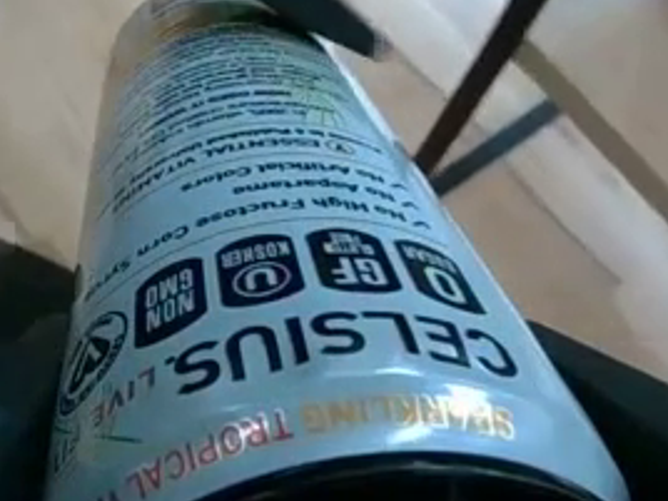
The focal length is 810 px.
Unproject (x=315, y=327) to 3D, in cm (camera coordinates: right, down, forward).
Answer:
(-0.2, 0.7, 7.2)

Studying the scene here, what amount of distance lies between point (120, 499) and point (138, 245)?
0.034 metres

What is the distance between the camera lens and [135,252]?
0.290ft

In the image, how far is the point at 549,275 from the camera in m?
0.400

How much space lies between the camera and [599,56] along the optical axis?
0.263 meters

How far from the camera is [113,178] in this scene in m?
0.109

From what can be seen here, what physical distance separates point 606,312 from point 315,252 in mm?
344

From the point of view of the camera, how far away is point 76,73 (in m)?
0.385

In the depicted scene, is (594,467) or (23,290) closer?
(594,467)

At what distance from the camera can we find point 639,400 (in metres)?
0.084

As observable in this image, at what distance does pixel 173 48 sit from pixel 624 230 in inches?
13.11

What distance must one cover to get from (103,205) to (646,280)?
0.356 metres

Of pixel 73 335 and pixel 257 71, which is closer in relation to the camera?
pixel 73 335

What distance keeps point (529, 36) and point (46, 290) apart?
17.2 centimetres

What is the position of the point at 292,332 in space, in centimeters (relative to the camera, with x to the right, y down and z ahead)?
(-0.4, 0.7, 7.2)

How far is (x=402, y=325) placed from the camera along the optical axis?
0.242 feet

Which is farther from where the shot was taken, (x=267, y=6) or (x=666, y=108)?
(x=666, y=108)

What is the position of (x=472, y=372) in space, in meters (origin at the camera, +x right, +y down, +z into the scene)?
(0.012, 0.010, 0.072)

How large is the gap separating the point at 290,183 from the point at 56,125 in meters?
0.312

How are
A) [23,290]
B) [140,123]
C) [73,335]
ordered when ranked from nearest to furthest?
[73,335] → [140,123] → [23,290]

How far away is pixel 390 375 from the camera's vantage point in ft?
0.224

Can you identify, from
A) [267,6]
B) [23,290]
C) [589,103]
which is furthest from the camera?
[589,103]

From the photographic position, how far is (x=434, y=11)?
1.471 feet
